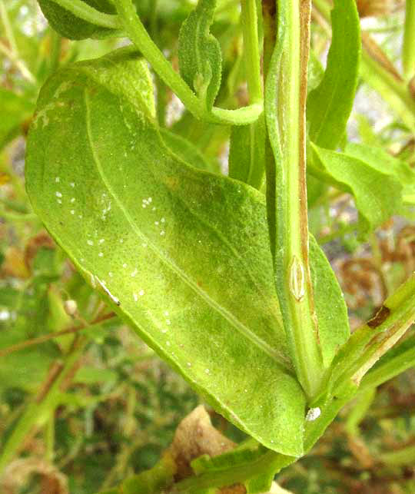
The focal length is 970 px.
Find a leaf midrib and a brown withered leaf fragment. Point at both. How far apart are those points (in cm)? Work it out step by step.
Leaf midrib: pixel (169, 262), depth ≈ 13.7 cm
Brown withered leaf fragment: pixel (197, 441), depth ≈ 16.4 cm
Difference in the image plane ≈ 3.1 cm
Depth difference = 16.4 - 13.7 = 2.7 cm
Straight-line distance = √(difference in the image plane² + depth difference²) = √(3.1² + 2.7²) = 4.1 cm
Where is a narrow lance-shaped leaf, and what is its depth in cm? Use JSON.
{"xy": [164, 244], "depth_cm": 13.8}
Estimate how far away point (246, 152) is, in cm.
14.1
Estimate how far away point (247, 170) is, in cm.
14.4
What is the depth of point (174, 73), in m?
0.12
